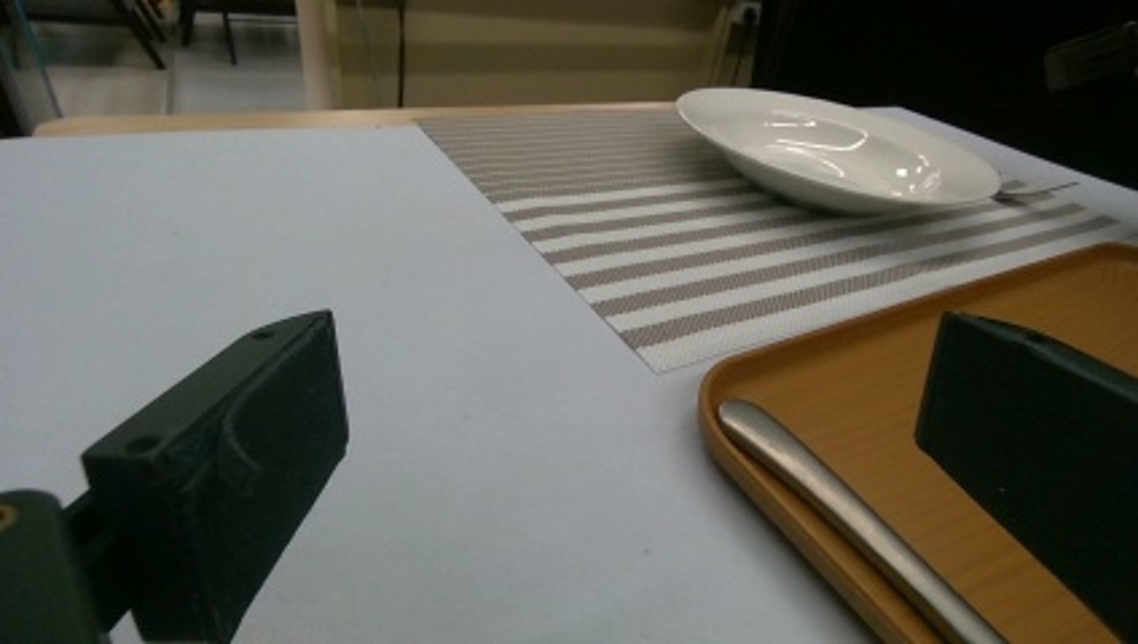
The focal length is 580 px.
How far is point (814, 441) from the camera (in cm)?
19.7
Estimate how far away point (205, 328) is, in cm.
20.8
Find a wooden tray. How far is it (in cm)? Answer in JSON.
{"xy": [836, 382], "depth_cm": 22.5}
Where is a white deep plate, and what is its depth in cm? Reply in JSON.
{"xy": [844, 159], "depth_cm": 44.9}
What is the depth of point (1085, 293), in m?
0.322
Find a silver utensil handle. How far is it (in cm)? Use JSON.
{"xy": [771, 446], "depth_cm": 18.3}
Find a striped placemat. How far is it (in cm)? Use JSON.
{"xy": [712, 269], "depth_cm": 29.3}
